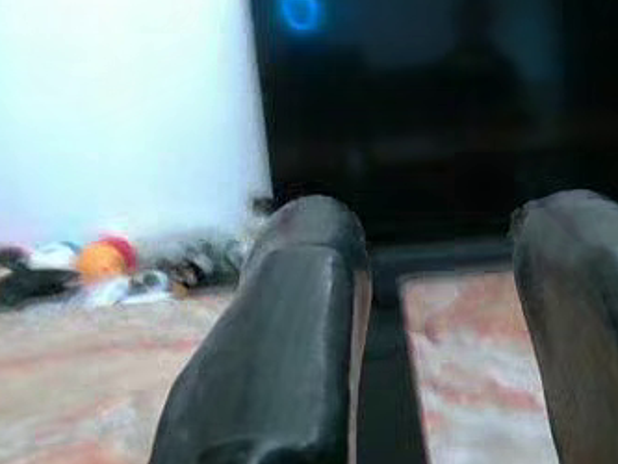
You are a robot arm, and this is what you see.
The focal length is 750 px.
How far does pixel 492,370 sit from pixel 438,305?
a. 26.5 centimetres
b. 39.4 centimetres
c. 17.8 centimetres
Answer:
c
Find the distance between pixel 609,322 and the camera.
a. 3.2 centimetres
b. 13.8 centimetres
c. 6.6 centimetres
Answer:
c
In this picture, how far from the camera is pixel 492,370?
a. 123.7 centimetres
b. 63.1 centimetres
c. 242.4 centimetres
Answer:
b
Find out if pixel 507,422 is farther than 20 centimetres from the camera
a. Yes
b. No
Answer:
a
